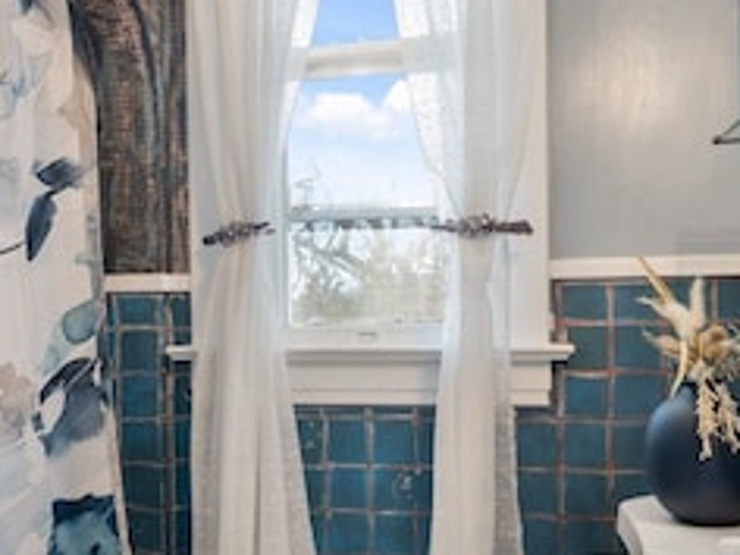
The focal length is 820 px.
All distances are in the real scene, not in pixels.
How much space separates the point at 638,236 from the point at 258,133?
2.81 feet

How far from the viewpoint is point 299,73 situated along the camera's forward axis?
6.00ft

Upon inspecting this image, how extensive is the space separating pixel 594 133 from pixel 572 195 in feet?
0.48

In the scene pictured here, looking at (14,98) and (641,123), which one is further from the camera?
(641,123)

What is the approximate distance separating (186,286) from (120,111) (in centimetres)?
43

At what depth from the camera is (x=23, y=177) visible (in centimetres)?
154

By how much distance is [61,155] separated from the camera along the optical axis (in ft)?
5.52

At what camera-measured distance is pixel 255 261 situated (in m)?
1.78

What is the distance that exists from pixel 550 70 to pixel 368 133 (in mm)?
428

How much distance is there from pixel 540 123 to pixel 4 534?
1368 mm

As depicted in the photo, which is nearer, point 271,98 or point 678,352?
point 678,352

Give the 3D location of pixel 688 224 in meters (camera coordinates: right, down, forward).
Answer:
(0.68, -0.11, 1.85)

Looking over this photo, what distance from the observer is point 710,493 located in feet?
4.52

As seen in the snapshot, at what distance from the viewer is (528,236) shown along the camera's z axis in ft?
5.96

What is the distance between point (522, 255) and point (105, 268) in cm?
98

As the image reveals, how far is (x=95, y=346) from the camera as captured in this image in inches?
68.9

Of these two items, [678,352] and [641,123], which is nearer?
[678,352]

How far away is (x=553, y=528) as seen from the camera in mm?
1825

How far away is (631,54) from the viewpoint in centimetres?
190

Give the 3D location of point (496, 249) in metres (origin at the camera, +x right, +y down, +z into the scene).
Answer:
(0.26, -0.05, 1.75)

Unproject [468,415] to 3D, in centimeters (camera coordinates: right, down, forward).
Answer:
(20, 29, 171)
